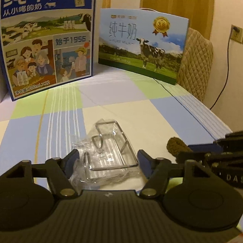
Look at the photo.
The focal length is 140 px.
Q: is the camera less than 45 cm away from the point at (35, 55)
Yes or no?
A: Yes
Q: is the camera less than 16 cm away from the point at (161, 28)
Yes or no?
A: No
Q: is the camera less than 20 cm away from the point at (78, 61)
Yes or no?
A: No
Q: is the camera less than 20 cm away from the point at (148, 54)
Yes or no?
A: No
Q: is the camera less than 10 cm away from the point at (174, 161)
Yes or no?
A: No
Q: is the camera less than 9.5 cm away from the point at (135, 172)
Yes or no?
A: No
